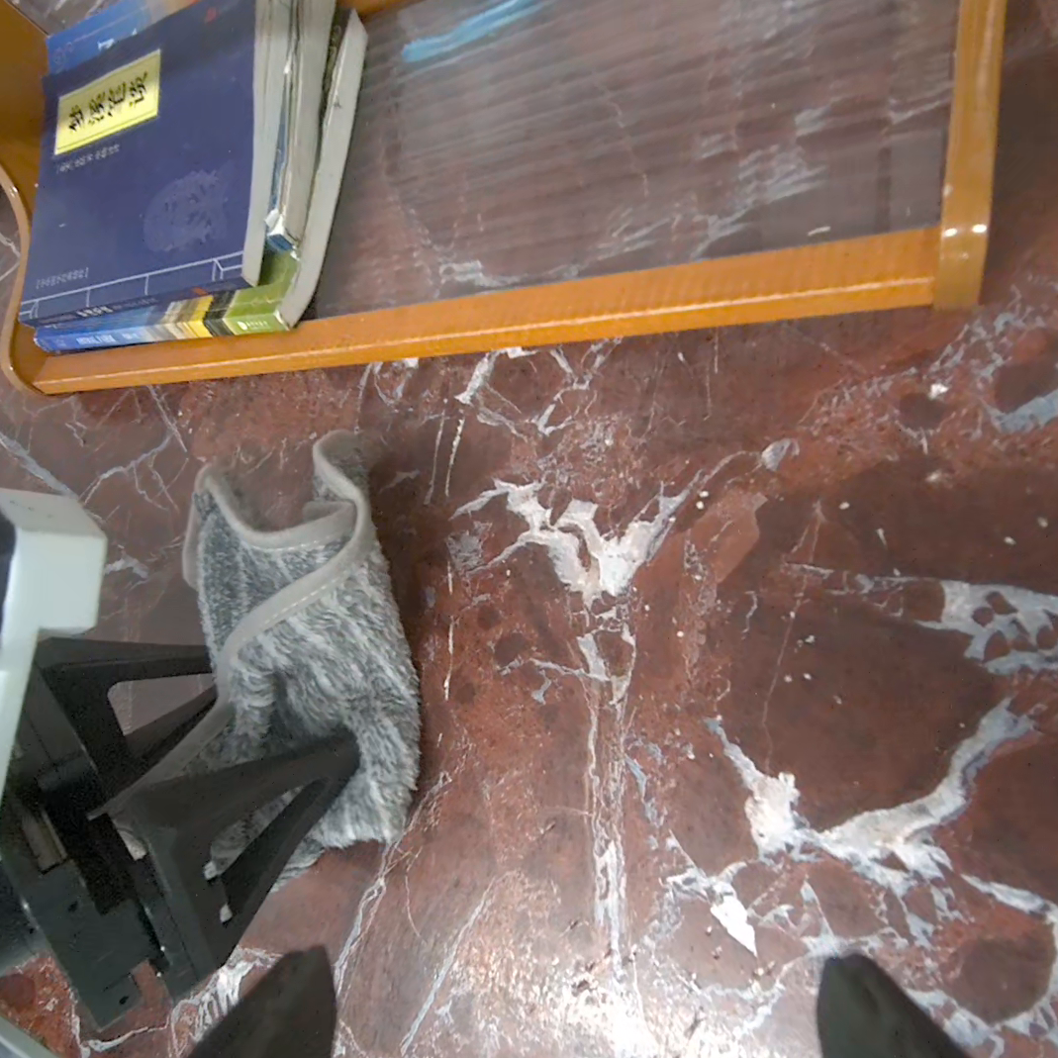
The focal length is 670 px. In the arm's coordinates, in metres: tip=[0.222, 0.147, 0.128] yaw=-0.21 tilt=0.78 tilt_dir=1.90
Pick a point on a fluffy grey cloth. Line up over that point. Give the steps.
Fluffy grey cloth: pixel (305, 636)
Going straight down, the gripper lands at: (759, 849)
Gap right in the image ≈ -0.136 m
Gap up in the image ≈ 0.061 m
Image right, in the arm's axes = (cos(yaw), sin(yaw)) = (cos(-0.21), sin(-0.21)) = (0.978, -0.208)
Image up, in the arm's axes = (-sin(yaw), cos(yaw)) = (0.208, 0.978)
Move = gap right × image right + gap up × image up = -0.136 × (0.978, -0.208) + 0.061 × (0.208, 0.978) = (-0.120, 0.088) m
New position = tip + move = (0.222, 0.147) + (-0.120, 0.088) = (0.102, 0.235) m
Distance to move = √((-0.120)² + 0.088²) = 0.149 m
Lined up to begin with (within 0.02 m)? 0.149 ≥ 0.02, so no
